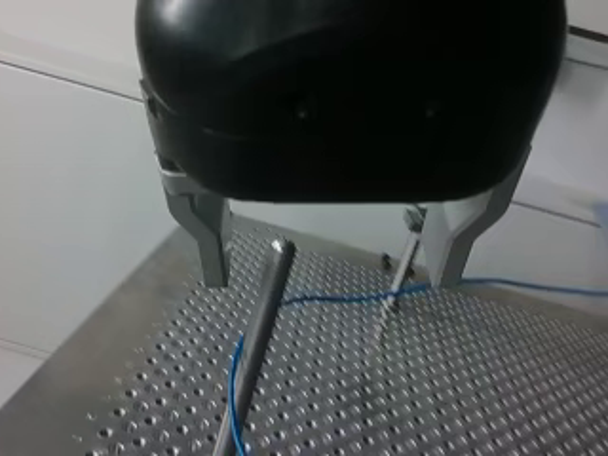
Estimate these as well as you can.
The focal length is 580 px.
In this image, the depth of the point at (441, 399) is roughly 0.46 m.
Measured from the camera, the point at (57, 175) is 1.24 m away.
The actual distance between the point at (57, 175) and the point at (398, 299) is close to 0.91 m.
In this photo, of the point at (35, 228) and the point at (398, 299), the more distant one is the point at (35, 228).
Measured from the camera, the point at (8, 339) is 1.38 m away.
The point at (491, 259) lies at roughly 1.22 m from the camera.
